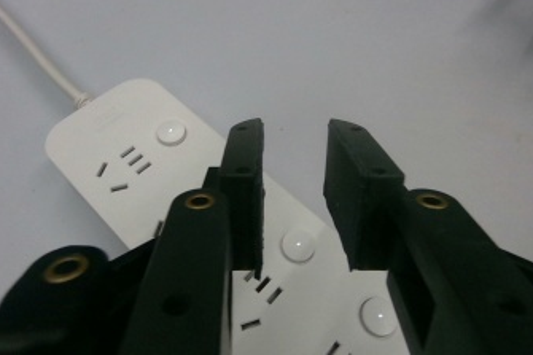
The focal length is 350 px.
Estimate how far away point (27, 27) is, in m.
0.256
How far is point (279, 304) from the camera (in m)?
0.138
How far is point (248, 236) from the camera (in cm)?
8.7
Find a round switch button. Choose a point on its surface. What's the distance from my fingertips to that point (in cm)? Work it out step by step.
Where the fingertips would meet: pixel (301, 170), depth ≈ 11.2 cm
Round switch button: pixel (298, 245), depth ≈ 14.9 cm
Ahead = object depth − fingertip depth = 14.9 − 11.2 = 3.7 cm
Right of the fingertips ≈ 0.2 cm
Down from the fingertips ≈ 3.3 cm
Distance = √(ahead² + right² + down²) = √(3.7² + 0.2² + 3.3²) = 5.0 cm
